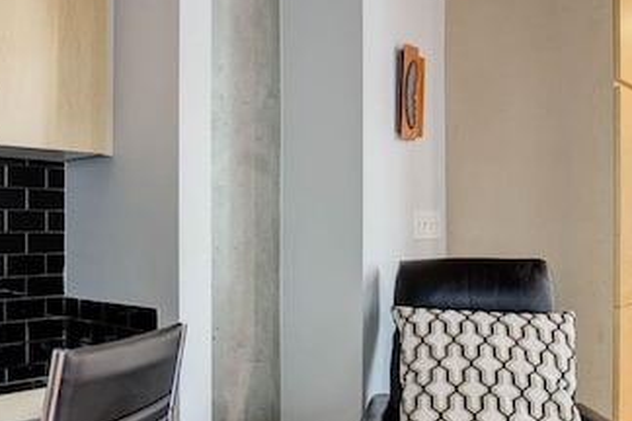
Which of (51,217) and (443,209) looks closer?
(51,217)

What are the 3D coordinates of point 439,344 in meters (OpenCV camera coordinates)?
(0.37, 0.41, 2.12)

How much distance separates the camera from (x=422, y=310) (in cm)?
222

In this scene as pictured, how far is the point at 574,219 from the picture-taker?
2.65 metres

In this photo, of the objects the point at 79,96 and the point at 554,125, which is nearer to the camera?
the point at 79,96

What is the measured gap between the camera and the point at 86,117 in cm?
219

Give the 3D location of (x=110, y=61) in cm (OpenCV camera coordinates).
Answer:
(-69, -50, 226)

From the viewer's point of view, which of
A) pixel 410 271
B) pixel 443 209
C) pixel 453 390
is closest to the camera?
pixel 453 390

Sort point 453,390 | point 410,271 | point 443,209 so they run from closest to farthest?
point 453,390 < point 410,271 < point 443,209

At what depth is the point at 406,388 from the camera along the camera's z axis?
2083 mm

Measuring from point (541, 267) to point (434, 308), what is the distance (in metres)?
0.40

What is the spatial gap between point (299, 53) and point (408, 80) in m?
0.43

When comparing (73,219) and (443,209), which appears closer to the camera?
(73,219)

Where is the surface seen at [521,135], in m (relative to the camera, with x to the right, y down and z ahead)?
(0.79, -0.29, 2.76)

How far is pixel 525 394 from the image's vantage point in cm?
203

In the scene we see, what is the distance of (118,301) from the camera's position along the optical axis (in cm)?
226

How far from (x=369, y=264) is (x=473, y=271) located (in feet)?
1.18

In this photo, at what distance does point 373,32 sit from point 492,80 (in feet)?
1.89

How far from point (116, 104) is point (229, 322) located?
90 centimetres

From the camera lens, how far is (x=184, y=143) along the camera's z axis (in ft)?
6.79

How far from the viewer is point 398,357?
2.25m

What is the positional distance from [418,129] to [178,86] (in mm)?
1075

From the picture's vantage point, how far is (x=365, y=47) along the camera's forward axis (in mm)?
2539
